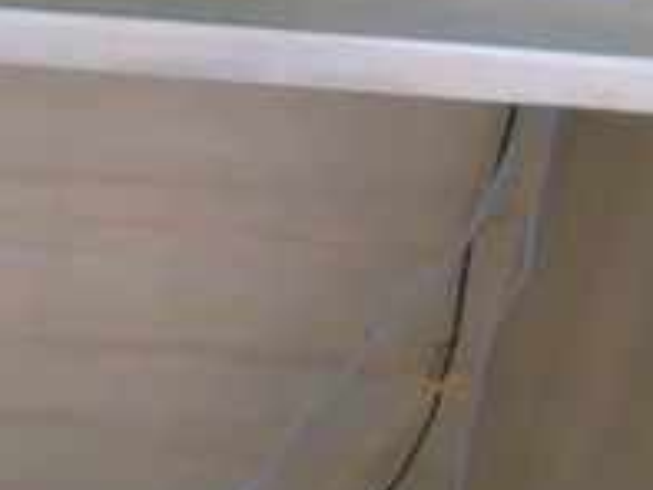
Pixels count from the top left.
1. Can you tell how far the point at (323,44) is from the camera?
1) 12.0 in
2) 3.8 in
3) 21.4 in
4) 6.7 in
1
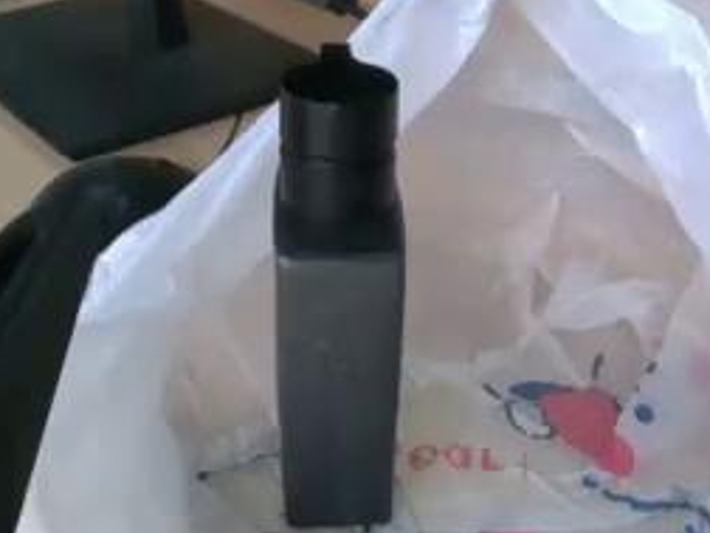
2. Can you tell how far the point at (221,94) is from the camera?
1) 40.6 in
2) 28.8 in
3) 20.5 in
3
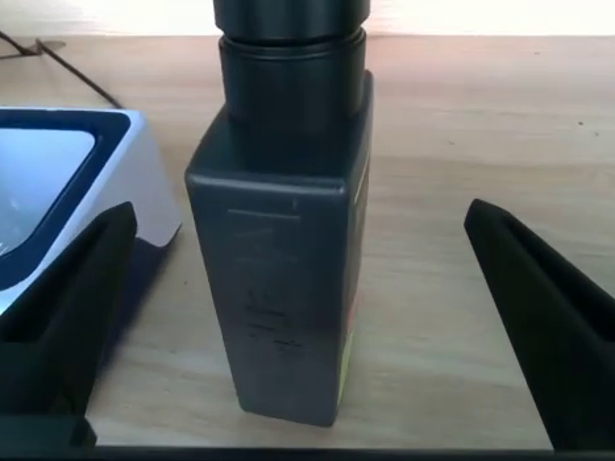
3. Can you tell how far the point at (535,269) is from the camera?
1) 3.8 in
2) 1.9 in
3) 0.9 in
1
